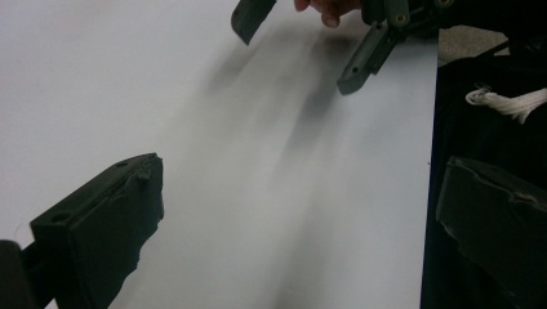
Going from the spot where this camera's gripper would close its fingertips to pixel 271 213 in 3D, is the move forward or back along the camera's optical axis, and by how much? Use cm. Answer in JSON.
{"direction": "forward", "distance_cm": 7.7}

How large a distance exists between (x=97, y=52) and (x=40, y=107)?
73mm

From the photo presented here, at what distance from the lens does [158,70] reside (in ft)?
0.83

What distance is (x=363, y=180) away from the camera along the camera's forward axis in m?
0.21

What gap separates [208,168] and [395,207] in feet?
0.45

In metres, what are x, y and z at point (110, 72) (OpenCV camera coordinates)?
(-0.146, -0.073, 0.248)

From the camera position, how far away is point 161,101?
0.23 metres

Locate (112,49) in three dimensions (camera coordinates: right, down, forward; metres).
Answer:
(-0.153, -0.100, 0.264)

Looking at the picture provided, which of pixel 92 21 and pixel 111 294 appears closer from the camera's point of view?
pixel 111 294

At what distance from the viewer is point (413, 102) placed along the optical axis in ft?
0.83

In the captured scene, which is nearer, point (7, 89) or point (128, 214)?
point (128, 214)

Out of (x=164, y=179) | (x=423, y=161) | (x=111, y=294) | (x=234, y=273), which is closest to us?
(x=111, y=294)

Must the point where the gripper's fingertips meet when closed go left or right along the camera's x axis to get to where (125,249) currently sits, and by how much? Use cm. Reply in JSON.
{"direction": "left", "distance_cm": 4.9}

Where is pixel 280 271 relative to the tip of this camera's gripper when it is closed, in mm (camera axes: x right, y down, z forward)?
(-6, 69, 58)

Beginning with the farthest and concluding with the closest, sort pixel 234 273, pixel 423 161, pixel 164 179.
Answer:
pixel 423 161
pixel 164 179
pixel 234 273

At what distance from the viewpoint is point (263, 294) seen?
16.2 centimetres

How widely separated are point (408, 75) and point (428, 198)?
13.0 cm

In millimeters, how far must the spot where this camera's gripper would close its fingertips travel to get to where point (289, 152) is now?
104

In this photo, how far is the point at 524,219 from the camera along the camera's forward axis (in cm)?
6.0

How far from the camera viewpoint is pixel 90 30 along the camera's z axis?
0.28 metres

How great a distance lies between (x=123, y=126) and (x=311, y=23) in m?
0.22

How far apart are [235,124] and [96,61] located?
0.487 ft

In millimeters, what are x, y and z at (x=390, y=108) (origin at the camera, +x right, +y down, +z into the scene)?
(103, -41, 247)

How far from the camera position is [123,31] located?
0.916 ft

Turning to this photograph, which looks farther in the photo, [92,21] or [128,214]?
[92,21]

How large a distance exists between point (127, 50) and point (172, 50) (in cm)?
4.2

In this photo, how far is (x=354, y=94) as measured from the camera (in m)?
0.25
